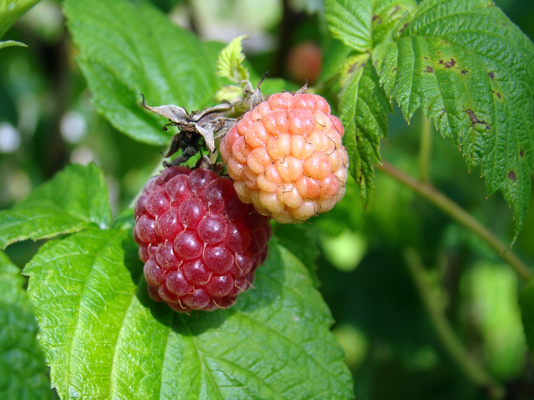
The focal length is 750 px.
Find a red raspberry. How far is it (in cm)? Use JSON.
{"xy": [197, 239], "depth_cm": 10.9}
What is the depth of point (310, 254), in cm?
12.9
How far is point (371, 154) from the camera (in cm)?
11.1
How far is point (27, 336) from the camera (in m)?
0.088
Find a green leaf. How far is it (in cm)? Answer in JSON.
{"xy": [362, 120], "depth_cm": 11.2}
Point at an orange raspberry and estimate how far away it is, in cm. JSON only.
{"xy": [287, 157], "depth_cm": 10.2}
